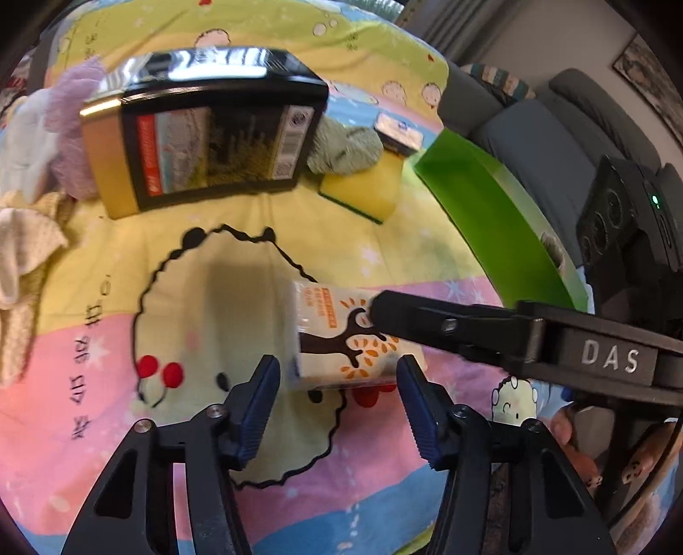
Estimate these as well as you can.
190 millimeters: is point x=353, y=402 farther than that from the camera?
No

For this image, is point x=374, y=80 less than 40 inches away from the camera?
Yes

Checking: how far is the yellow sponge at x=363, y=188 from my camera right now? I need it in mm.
It's about 199 millimeters away.

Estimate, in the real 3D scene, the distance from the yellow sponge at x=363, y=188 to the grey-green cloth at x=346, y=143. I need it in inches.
About 1.6 inches, straight-line.

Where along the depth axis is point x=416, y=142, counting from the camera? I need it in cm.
Its depth is about 22.1 centimeters.

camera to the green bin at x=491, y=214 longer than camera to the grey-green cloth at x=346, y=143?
Yes

